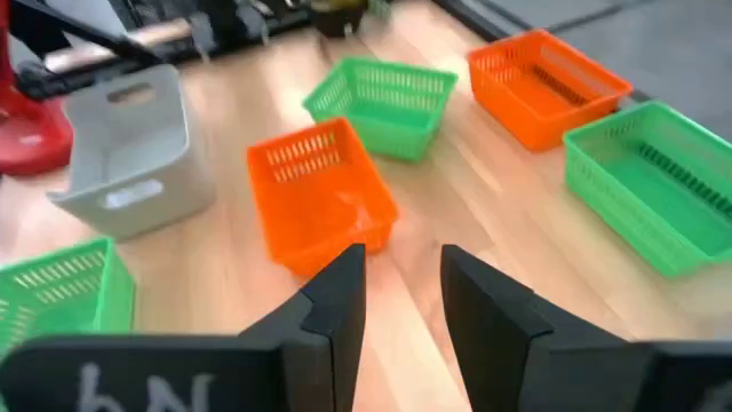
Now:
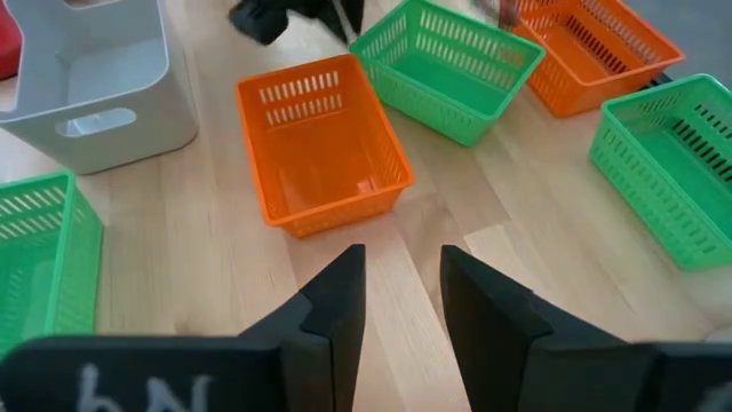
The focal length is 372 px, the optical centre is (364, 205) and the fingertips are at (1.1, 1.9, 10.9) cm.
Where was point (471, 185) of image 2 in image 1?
[457, 218]
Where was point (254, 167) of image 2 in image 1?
[261, 218]
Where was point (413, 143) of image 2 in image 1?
[398, 183]
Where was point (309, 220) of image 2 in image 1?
[311, 257]
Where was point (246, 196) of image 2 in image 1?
[256, 245]
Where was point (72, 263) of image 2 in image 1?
[110, 316]
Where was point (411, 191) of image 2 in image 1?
[401, 225]
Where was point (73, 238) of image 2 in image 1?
[111, 294]
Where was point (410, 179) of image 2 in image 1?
[398, 213]
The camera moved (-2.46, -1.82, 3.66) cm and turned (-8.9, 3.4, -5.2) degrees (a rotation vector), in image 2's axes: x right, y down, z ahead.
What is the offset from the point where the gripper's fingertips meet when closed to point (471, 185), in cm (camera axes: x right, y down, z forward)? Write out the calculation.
Match in image 1: (457, 218)
Lens distortion: small
Without the rotation = (457, 218) rotated by (8.9, -3.4, 5.2) degrees = (435, 168)
Shift in x = 435 - 471 = -36 px
Pixels from centre = 435 - 364 = 71 px
Depth = (focal length * move right - pixels from centre * move ahead) / shift = (372 * (-2.46) - 71 * 3.66) / (-36) = (-915.12 - 259.86) / (-36) = -1174.98 / (-36) = 32.6 cm
Right of the camera = (x - centre x) * depth / focal length = (471 - 364) * 32.6 / 372 = 9.4 cm
Down from the camera = (y - centre y) * depth / focal length = (185 - 205) * 32.6 / 372 = -1.8 cm
From the fingertips = (right, down, depth) - fingertips = (9.4, -1.8, 32.6) - (1.1, 1.9, 10.9) = (8.3, -3.7, 21.7) cm
Between the fingers? no
